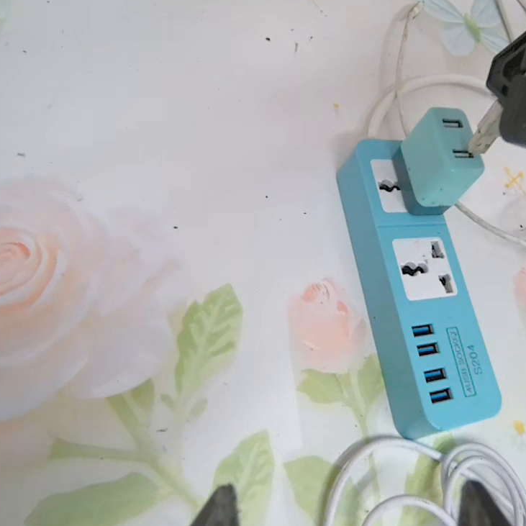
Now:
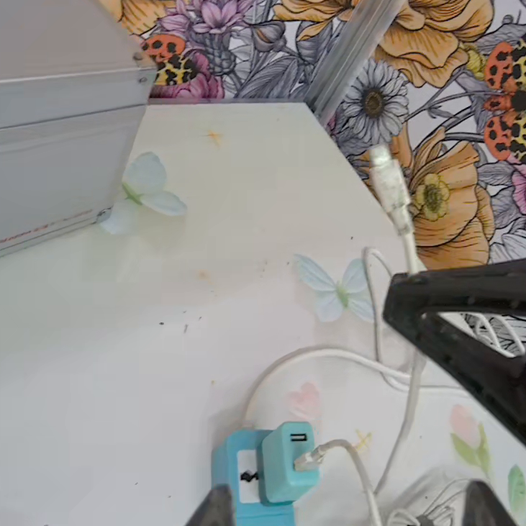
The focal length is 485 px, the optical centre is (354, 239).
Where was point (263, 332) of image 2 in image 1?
[385, 58]
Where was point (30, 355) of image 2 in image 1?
[126, 57]
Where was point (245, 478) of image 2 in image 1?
[384, 188]
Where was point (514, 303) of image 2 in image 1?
moved
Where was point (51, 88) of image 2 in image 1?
out of view
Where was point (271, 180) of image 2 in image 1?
out of view
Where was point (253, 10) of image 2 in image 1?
out of view
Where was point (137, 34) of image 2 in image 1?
out of view
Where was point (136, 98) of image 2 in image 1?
out of view
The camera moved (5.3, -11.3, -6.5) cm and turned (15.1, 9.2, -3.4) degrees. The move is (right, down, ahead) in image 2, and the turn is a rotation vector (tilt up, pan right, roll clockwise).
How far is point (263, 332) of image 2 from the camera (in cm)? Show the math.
Same point in image 1: (385, 58)
Lens distortion: small, but non-square pixels can throw off triangulation
Depth ≈ 46.8 cm
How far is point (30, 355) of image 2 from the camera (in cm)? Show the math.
Same point in image 1: (126, 57)
Lens distortion: small, but non-square pixels can throw off triangulation
Depth ≈ 34.7 cm
